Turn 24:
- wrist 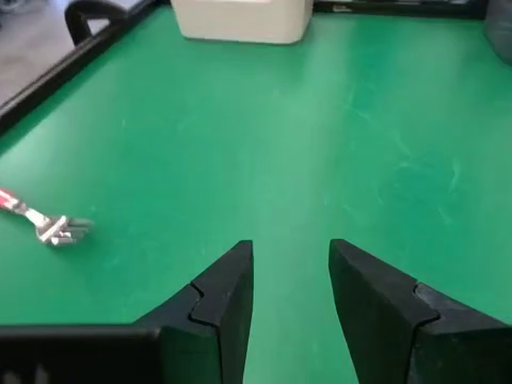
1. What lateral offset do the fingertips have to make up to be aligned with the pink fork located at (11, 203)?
212 millimeters left
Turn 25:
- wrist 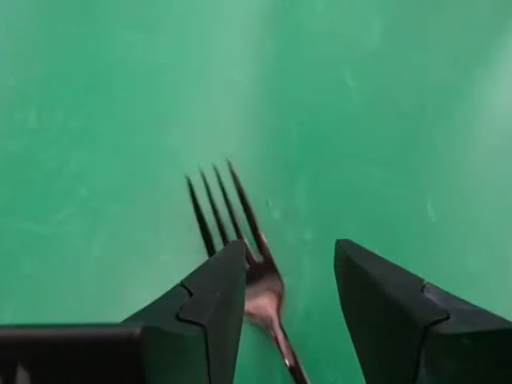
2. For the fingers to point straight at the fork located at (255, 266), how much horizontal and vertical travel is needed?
12 millimeters left and 25 millimeters down
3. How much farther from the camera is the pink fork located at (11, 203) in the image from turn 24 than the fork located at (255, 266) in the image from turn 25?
128 millimeters
